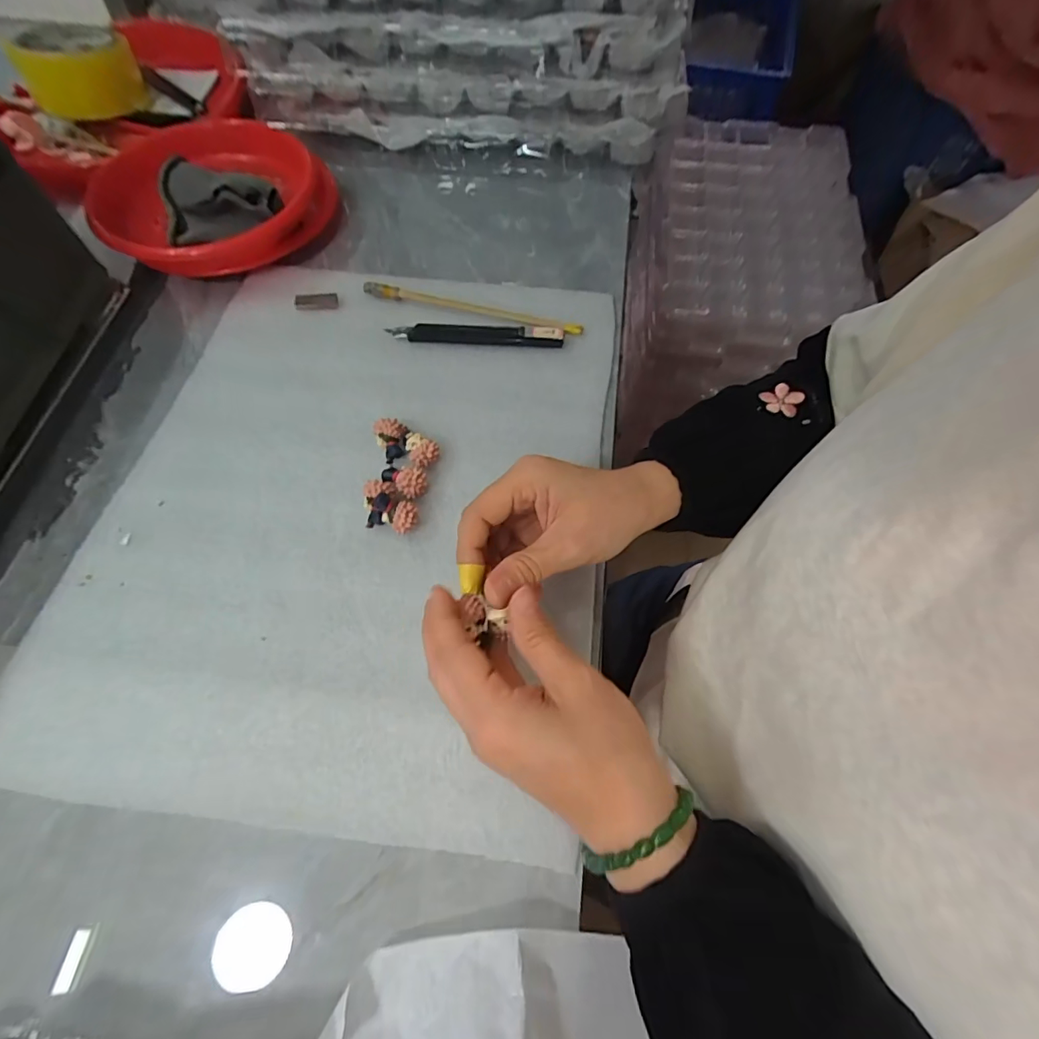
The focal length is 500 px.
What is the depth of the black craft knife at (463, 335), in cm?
38.9
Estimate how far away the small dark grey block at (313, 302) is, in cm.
40.6
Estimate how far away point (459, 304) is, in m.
0.39
